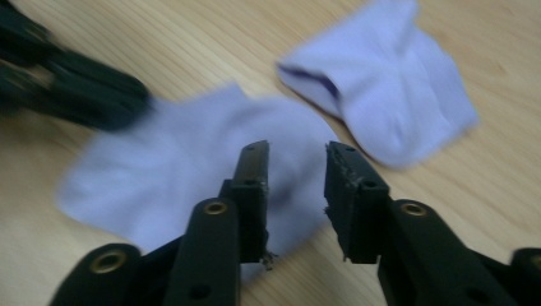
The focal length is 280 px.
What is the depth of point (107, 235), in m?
0.123
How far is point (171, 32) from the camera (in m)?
0.179
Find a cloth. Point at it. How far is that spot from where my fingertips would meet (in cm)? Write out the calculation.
Where the fingertips would meet: at (292, 168), depth: about 11.2 cm
Cloth: at (373, 70), depth: about 14.4 cm
Forward = object depth - fingertip depth = 14.4 - 11.2 = 3.2 cm
Right of the fingertips: about 4.5 cm
Down from the fingertips: about -4.9 cm
Total distance = sqrt(forward^2 + right^2 + down^2) = sqrt(3.2^2 + 4.5^2 + (-4.9)^2) = 7.4 cm
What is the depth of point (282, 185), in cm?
11.3
